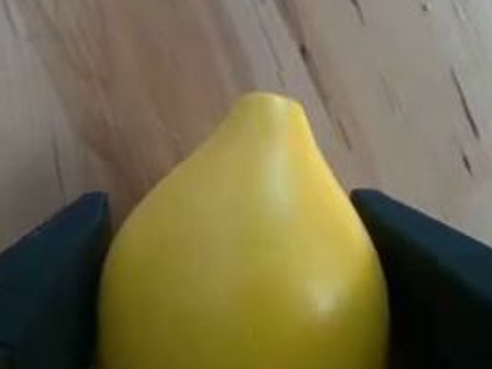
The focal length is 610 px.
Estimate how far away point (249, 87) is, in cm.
11.3
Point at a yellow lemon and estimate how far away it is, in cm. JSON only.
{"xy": [246, 302], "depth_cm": 7.6}
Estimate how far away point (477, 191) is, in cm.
11.8
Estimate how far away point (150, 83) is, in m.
0.111
